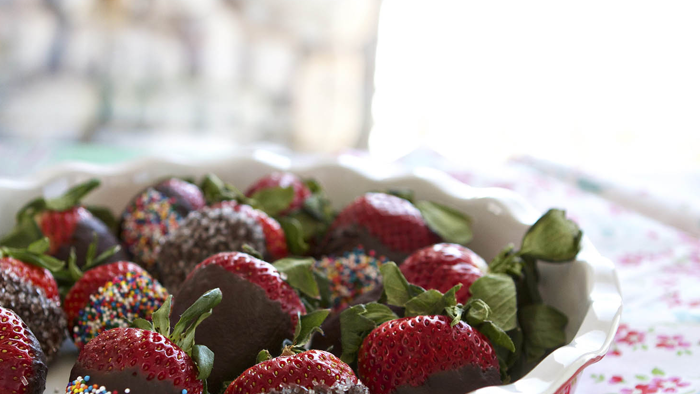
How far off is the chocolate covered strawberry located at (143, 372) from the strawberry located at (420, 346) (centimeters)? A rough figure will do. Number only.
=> 9
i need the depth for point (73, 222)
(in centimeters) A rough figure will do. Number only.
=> 54
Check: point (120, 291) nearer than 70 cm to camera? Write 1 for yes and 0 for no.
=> 1
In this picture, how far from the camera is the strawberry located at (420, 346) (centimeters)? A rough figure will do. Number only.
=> 43
